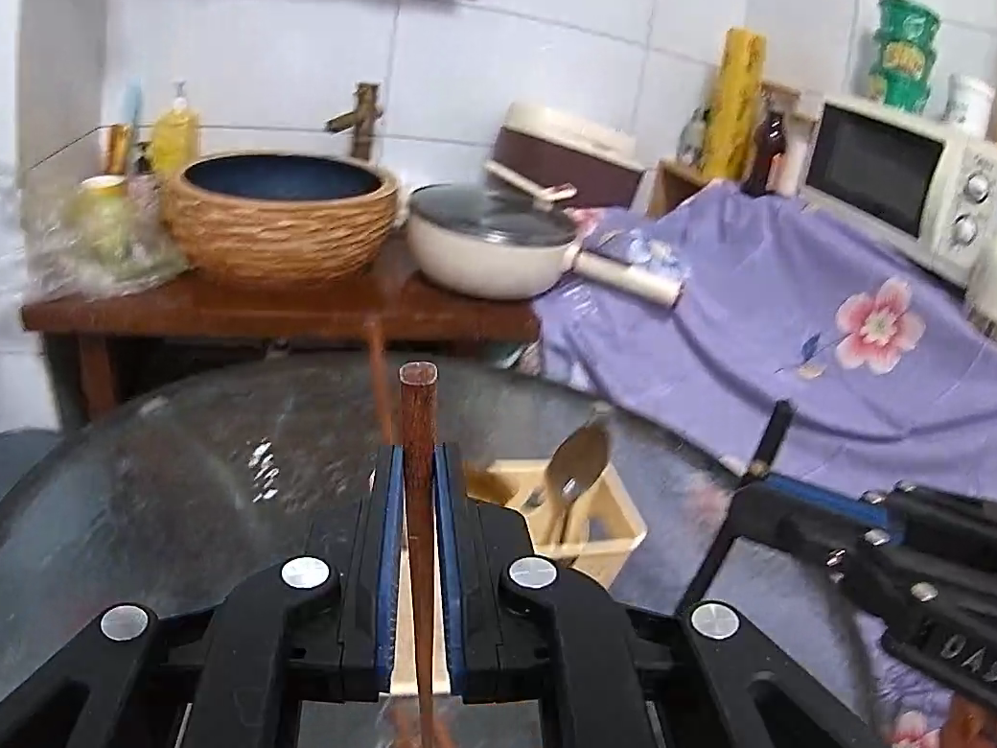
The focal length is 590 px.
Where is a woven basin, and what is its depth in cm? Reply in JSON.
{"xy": [255, 219], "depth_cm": 76.8}
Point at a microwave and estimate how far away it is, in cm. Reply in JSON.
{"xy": [883, 179], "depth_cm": 80.5}
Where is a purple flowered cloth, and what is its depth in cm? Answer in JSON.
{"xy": [798, 309], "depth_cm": 87.4}
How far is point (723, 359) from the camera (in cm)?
82.3
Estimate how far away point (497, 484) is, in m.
0.31
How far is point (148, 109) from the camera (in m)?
1.04
